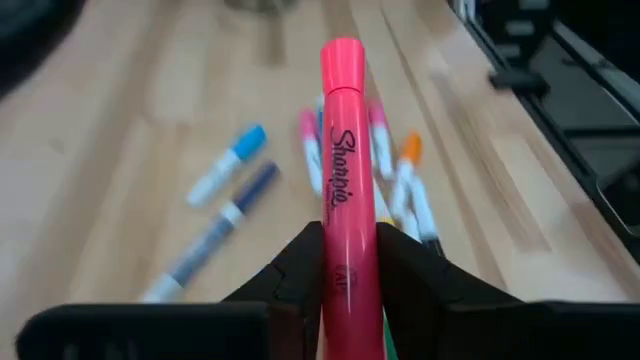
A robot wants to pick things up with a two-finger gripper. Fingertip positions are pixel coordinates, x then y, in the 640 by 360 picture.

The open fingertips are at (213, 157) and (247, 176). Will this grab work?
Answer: Yes

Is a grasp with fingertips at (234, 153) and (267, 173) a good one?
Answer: No

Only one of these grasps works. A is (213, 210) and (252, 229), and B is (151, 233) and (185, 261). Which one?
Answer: A

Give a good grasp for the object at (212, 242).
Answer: [[207, 216], [245, 238]]

